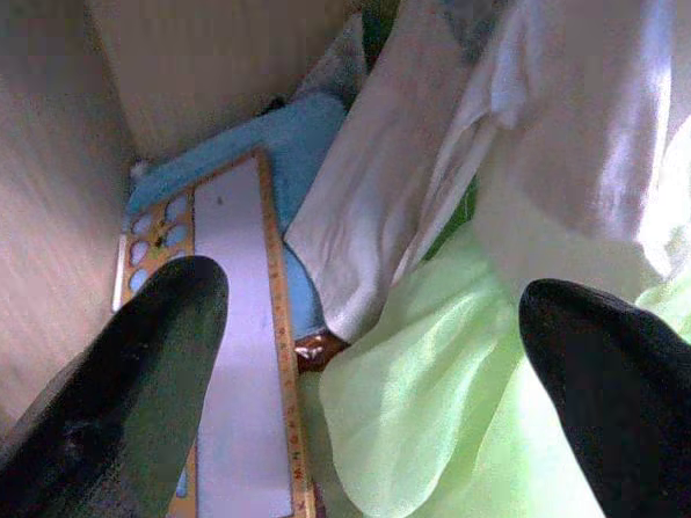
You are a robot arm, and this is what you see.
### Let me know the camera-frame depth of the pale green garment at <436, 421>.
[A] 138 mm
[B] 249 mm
B

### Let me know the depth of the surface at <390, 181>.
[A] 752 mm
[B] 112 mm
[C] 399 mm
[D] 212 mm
C

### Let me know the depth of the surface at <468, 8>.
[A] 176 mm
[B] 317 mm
B

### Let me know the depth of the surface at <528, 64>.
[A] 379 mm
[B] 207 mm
B

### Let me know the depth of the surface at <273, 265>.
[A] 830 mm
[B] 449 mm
B

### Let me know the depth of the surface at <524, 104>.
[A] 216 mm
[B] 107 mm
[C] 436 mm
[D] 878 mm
A

